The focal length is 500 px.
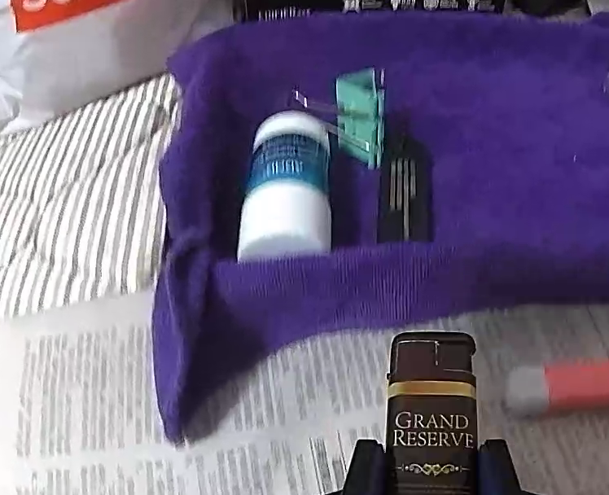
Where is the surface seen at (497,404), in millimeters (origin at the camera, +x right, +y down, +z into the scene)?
(69, 57, 165)

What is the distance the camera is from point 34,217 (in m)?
0.269

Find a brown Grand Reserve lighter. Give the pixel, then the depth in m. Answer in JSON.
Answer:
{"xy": [431, 478], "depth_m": 0.105}

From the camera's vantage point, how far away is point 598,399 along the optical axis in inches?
5.89

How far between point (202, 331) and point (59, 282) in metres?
0.118

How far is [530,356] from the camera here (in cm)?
17.6

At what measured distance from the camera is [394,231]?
0.667ft

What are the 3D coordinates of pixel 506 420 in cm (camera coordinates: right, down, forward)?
(7.1, 6.2, 16.0)

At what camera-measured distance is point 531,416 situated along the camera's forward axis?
0.160 meters

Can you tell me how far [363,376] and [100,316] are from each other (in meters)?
0.120

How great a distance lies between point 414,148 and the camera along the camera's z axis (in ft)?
0.783

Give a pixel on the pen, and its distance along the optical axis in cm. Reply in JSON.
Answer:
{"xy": [607, 385], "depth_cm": 15.0}

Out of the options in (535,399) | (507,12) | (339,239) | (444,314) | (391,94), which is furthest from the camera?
(507,12)

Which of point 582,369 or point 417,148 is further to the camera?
point 417,148

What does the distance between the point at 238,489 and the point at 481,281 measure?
11.4 cm

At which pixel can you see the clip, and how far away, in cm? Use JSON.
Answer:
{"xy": [359, 104], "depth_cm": 23.0}

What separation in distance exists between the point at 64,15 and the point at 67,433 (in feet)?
0.785

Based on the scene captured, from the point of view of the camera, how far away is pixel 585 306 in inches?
7.33

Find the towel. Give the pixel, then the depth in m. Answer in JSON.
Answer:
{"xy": [518, 216], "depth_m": 0.217}

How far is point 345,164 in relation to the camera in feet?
0.822

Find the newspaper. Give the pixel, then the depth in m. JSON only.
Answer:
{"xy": [243, 455], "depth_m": 0.164}

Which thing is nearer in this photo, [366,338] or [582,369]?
[582,369]
